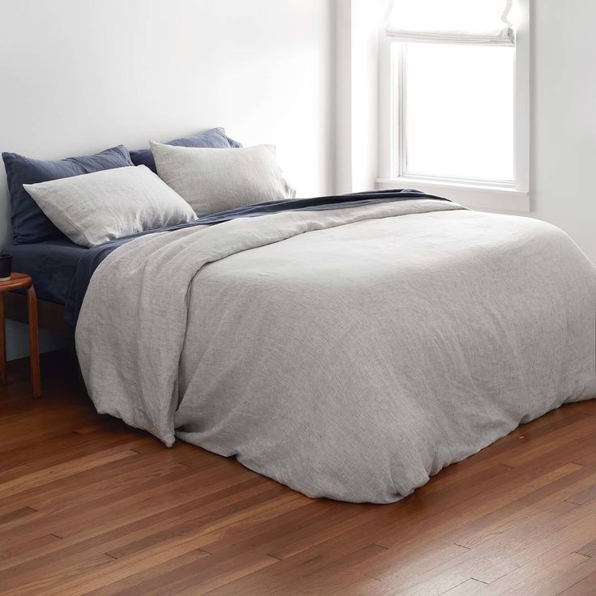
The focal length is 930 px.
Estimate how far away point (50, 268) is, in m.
3.844
